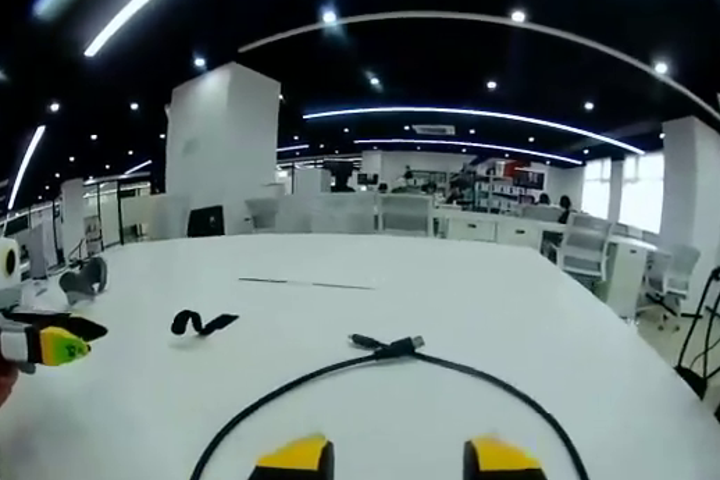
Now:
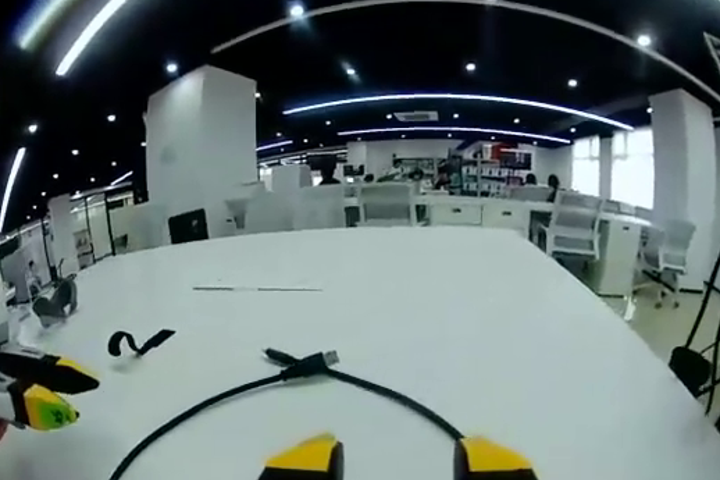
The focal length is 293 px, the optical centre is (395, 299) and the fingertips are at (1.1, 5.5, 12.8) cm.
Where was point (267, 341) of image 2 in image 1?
[339, 330]
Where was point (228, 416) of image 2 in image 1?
[317, 394]
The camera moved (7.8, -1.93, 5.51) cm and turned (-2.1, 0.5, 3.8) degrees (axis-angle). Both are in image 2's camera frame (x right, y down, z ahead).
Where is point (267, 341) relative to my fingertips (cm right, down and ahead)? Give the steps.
In image 1: (339, 330)
Lens distortion: too large to triangulate
Estimated depth ≈ 30.6 cm
Right of the camera ≈ -14.4 cm
Down from the camera ≈ 4.7 cm
From the fingertips = (right, down, depth) − fingertips = (-14.4, 4.7, 30.6) − (1.1, 5.5, 12.8) = (-15.5, -0.8, 17.8) cm
If I closed now, would that point be between the fingertips? no
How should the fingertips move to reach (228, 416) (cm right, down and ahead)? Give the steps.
In image 1: (317, 394)
Lens distortion: too large to triangulate
Estimated depth ≈ 19.5 cm
Right of the camera ≈ -13.4 cm
Down from the camera ≈ 9.4 cm
From the fingertips = (right, down, depth) − fingertips = (-13.4, 9.4, 19.5) − (1.1, 5.5, 12.8) = (-14.5, 3.9, 6.7) cm
If I closed now, would that point be between the fingertips? no
